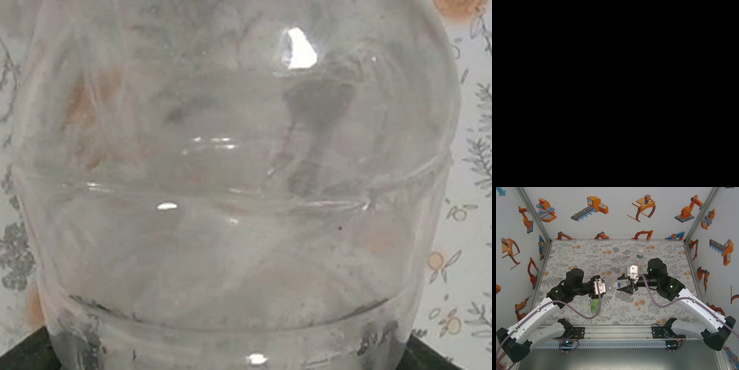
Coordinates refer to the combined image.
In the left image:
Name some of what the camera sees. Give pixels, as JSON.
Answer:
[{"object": "clear bottle", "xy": [230, 244]}]

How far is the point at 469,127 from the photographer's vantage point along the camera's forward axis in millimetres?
351

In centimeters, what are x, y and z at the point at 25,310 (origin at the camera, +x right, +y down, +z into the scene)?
(-14.8, 8.4, 43.3)

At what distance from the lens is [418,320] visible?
0.336 m

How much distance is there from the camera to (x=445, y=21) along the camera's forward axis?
0.370 metres

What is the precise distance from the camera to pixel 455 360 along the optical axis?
32.4cm

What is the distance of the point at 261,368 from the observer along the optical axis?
0.079 meters

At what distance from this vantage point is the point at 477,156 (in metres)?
0.346

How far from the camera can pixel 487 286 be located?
0.327 m

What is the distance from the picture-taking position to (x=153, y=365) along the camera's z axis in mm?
79
